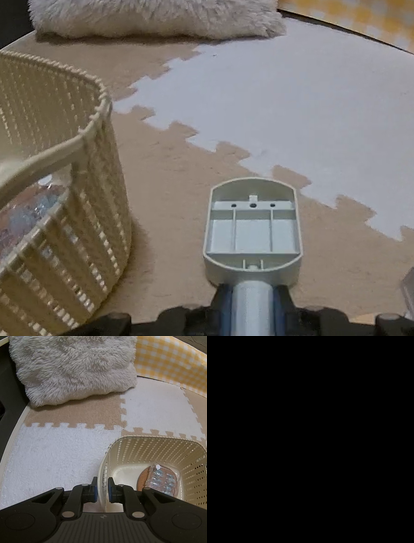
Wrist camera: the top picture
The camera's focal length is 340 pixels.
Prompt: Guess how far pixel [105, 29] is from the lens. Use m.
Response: 0.400m

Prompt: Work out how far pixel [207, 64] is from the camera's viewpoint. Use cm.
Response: 35.0cm

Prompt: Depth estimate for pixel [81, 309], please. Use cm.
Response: 14.1cm

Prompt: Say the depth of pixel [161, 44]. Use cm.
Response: 39.3cm

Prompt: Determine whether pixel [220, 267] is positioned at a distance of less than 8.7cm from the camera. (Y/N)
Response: N

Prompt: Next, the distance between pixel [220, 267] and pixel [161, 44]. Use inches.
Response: 13.0in

